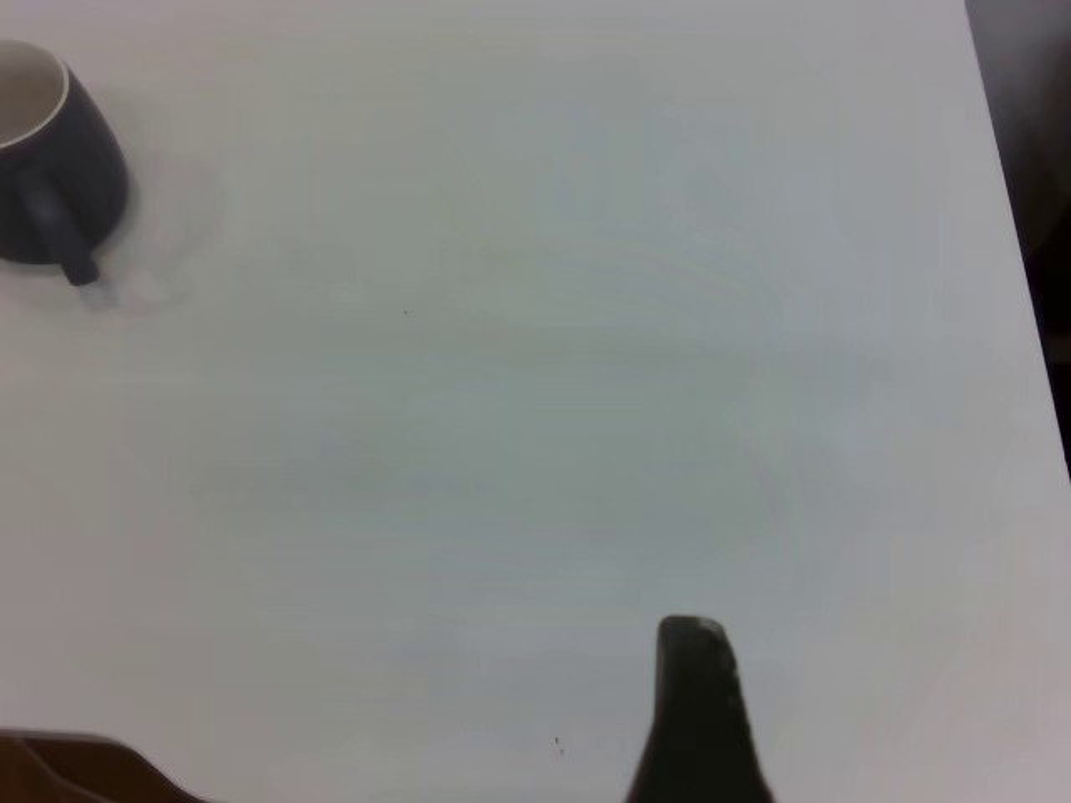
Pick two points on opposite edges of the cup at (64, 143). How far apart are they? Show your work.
Physical size: about 10.5 cm
Edge pixels: (64, 64), (64, 273)
Size in the image = 273 - 64 = 209 px
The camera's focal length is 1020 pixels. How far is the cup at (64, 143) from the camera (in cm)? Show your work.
Depth = focal length * physical size / size in the image = 1020 * 10.5 / 209 = 51.2 cm
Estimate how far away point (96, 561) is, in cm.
49.1
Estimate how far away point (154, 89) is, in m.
0.64
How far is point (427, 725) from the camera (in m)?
0.46
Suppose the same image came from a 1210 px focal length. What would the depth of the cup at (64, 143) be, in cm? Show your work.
Depth = focal length * physical size / size in the image = 1210 * 10.5 / 209 = 60.8 cm
